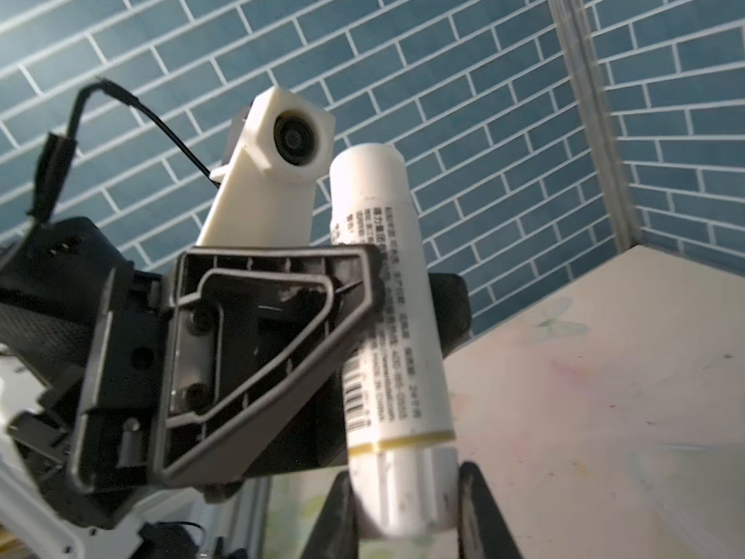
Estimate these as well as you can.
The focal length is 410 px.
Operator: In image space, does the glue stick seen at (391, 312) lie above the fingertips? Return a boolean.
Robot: true
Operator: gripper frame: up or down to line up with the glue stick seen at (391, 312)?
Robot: up
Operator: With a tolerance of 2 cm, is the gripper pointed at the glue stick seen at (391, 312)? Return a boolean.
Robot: false
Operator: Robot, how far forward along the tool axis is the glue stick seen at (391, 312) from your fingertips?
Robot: 0.018 m
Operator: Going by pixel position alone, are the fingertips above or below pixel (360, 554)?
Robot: above
